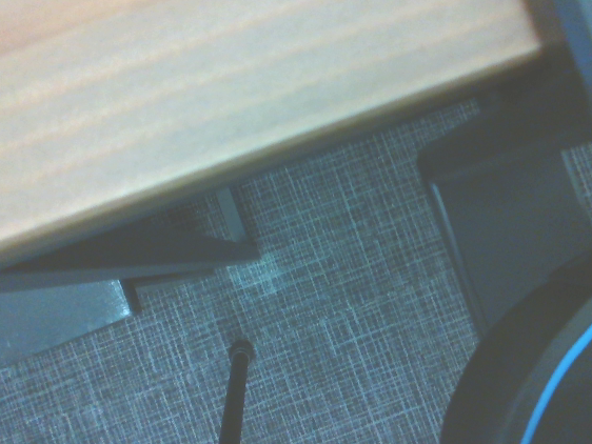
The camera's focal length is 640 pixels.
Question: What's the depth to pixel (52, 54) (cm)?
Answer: Roughly 8.3cm.

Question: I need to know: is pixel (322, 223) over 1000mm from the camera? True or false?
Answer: false

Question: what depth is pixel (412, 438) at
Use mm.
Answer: The depth is 827mm.

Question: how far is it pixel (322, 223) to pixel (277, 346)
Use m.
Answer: Looks like 0.170m.

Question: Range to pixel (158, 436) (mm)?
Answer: 839mm, roughly.

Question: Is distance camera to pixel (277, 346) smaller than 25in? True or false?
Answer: false

